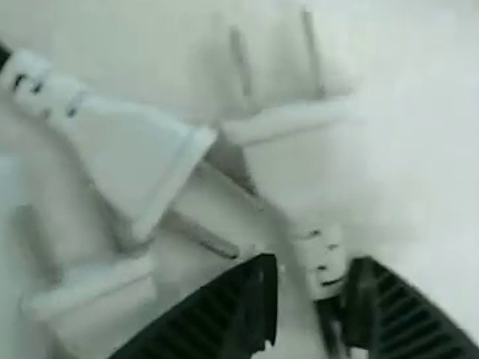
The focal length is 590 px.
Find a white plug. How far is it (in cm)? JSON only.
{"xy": [140, 155], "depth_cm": 10.2}
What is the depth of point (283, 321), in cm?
12.2
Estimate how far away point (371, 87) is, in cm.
11.1
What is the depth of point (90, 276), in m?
0.11
